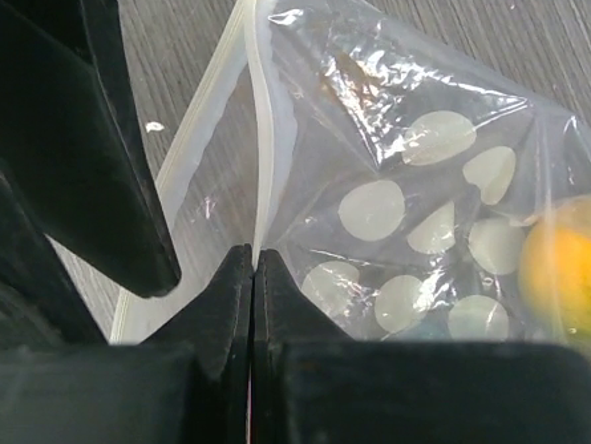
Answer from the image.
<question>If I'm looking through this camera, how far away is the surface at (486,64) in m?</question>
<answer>0.260 meters.</answer>
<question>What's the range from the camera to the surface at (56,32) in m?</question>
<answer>0.094 meters.</answer>
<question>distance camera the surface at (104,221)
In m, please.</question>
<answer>0.123 meters.</answer>
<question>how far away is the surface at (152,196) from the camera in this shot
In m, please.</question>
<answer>0.122 meters.</answer>
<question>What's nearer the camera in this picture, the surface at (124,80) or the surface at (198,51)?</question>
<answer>The surface at (124,80).</answer>
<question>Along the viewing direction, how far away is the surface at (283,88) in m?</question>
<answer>0.251 meters.</answer>
